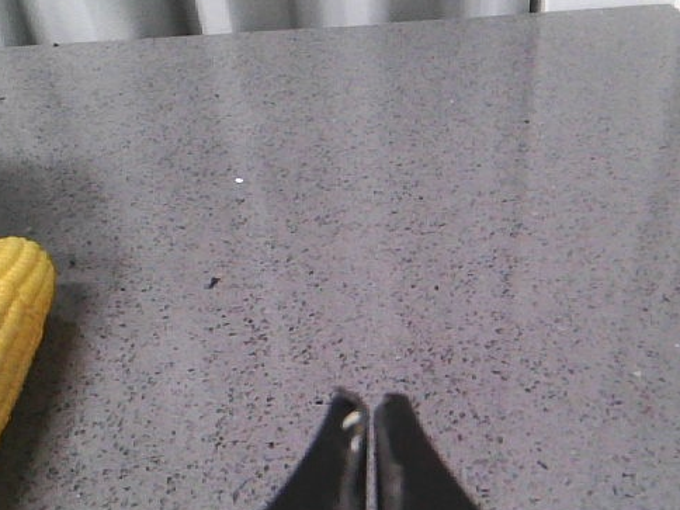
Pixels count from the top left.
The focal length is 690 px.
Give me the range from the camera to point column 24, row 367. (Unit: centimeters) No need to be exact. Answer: 28 cm from the camera.
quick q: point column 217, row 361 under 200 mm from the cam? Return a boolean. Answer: false
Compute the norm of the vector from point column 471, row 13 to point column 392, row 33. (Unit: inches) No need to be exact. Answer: I'd say 4 in.
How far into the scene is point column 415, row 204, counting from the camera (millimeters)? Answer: Roughly 390 mm.
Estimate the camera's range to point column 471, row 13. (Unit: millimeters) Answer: 640 mm from the camera.
